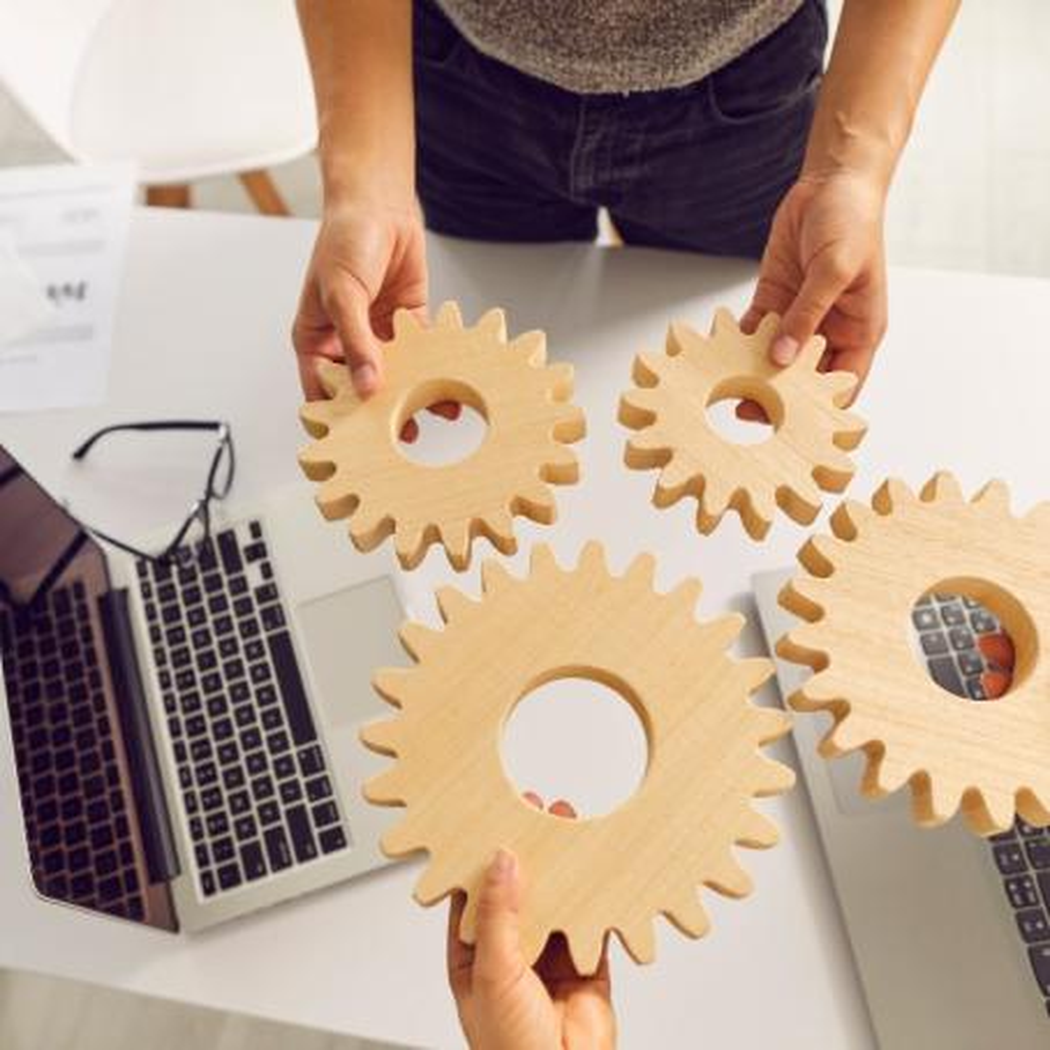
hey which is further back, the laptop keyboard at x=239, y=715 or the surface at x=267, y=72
surface at x=267, y=72
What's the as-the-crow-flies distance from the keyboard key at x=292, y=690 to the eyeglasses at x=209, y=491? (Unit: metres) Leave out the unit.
0.18
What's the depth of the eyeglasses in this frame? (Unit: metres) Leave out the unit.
1.34
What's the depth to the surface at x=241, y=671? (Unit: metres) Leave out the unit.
1.30
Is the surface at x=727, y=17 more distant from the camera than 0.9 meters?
Yes.
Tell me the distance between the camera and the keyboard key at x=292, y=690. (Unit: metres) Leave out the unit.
1.28
